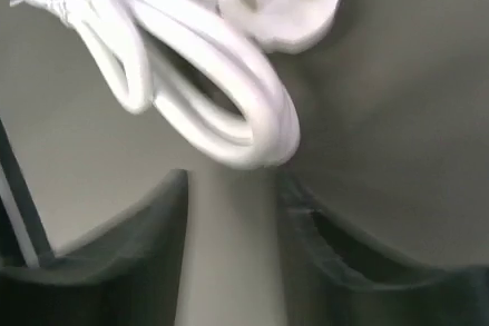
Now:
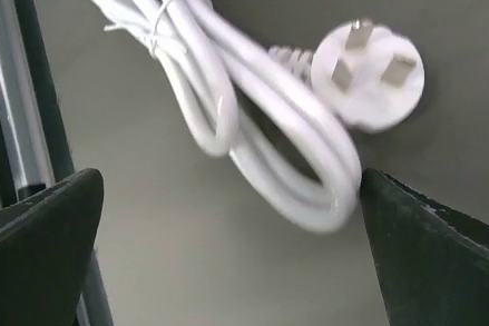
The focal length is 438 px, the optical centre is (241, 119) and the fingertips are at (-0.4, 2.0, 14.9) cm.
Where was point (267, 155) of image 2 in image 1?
[191, 99]
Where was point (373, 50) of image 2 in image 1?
out of view
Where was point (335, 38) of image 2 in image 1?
out of view
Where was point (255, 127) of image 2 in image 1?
[175, 71]
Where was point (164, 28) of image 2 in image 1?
out of view
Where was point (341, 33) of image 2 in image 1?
out of view
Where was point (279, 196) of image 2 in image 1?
[206, 139]
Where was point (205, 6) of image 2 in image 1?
out of view
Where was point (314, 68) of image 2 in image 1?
out of view
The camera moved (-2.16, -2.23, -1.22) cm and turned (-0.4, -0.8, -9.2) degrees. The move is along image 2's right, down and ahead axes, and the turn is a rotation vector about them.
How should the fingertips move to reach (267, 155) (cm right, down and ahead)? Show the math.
In image 1: (191, 99)
Lens distortion: small
With the camera's turn undone = (191, 99) rotated by (0.4, 0.8, 9.2) degrees = (201, 89)
Disparity in x = 201 - 267 = -66 px
Pixels from centre = 201 - 241 = -40 px
Depth = (focal length * move right - pixels from centre * move ahead) / disparity = (438 * (-2.16) - (-40) * (-1.22)) / (-66) = (-946.08 - 48.8) / (-66) = -994.88 / (-66) = 15.1 cm
Right of the camera = (x - centre x) * depth / focal length = (267 - 241) * 15.1 / 438 = 0.9 cm
Down from the camera = (y - centre y) * depth / focal length = (155 - 119) * 15.1 / 438 = 1.2 cm
Offset = (right, down, depth) - fingertips = (0.9, 1.2, 15.1) - (-0.4, 2.0, 14.9) = (1.3, -0.8, 0.2) cm
Between the fingers? maybe
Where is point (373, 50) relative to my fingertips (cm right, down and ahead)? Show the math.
In image 1: out of view, so can't triangulate
Depth: about 13.7 cm
Right of the camera = (x - centre x) * depth / focal length = (373 - 241) * 13.7 / 438 = 4.1 cm
Down from the camera = (y - centre y) * depth / focal length = (50 - 119) * 13.7 / 438 = -2.2 cm
Offset = (right, down, depth) - fingertips = (4.1, -2.2, 13.7) - (-0.4, 2.0, 14.9) = (4.5, -4.2, -1.2) cm
Between the fingers? no
